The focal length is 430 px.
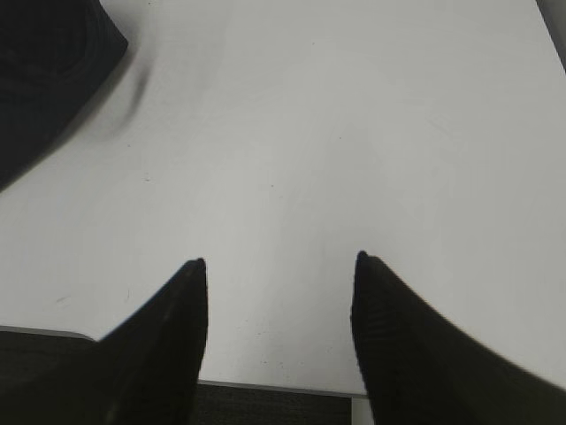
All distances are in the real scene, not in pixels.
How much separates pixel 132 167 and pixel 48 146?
0.083 meters

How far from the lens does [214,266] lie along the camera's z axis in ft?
1.180

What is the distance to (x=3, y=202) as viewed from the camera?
388 mm

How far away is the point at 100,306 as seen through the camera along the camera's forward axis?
0.339 m

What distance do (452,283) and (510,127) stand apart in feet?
0.646

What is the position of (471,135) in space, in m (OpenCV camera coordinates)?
(0.190, -0.061, 0.445)

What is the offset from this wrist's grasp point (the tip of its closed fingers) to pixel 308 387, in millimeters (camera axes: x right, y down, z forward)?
(18, 110, 189)

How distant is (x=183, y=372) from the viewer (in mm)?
94

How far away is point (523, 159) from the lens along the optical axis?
427 mm

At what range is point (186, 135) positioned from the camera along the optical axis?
1.439ft

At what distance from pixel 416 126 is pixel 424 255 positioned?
0.149m

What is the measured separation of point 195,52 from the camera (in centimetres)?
50.9

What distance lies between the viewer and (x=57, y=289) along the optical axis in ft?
1.136

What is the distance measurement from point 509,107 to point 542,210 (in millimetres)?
130

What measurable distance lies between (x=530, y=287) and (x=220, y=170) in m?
0.284

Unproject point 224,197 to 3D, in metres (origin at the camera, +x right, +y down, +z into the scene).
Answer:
(-0.056, 0.002, 0.398)

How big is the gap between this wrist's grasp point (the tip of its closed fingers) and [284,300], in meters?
0.230

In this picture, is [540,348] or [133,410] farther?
[540,348]

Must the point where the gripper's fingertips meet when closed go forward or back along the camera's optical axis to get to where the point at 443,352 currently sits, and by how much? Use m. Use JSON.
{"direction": "back", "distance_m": 0.046}

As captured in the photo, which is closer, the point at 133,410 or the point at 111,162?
the point at 133,410

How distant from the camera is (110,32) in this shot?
0.453 meters

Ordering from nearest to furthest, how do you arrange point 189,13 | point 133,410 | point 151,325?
point 133,410
point 151,325
point 189,13

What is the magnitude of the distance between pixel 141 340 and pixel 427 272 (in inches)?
12.52

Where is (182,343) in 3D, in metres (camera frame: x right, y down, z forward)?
(-0.022, 0.031, 0.092)

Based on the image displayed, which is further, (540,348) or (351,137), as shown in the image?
(351,137)

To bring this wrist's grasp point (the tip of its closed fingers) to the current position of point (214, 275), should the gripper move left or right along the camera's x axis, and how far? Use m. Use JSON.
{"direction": "left", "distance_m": 0.057}

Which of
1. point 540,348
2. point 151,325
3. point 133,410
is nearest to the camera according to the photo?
point 133,410
